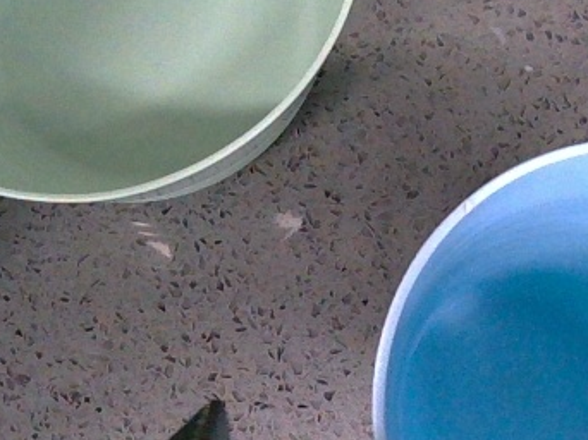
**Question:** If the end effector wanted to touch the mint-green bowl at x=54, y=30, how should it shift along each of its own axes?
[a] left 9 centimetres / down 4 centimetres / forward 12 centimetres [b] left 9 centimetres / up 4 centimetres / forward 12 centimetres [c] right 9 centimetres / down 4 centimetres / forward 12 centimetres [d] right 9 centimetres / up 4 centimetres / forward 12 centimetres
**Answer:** [b] left 9 centimetres / up 4 centimetres / forward 12 centimetres

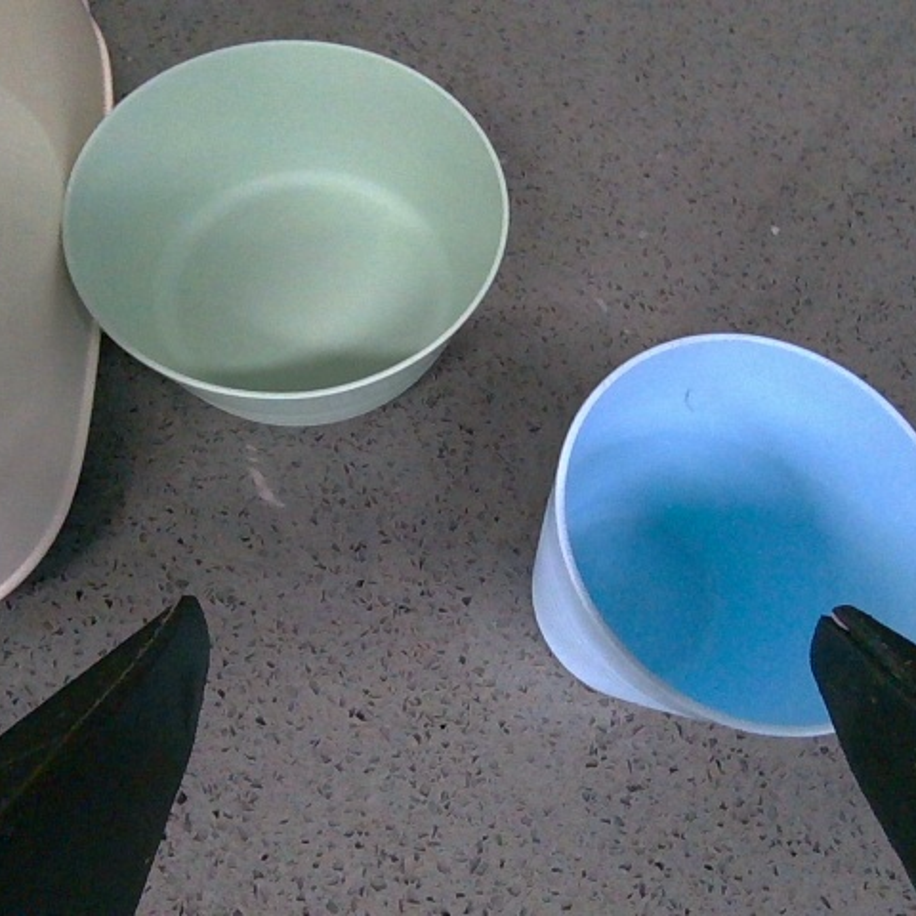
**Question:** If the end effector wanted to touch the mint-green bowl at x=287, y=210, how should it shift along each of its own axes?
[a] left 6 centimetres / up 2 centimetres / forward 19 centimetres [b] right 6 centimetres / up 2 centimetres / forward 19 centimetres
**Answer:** [a] left 6 centimetres / up 2 centimetres / forward 19 centimetres

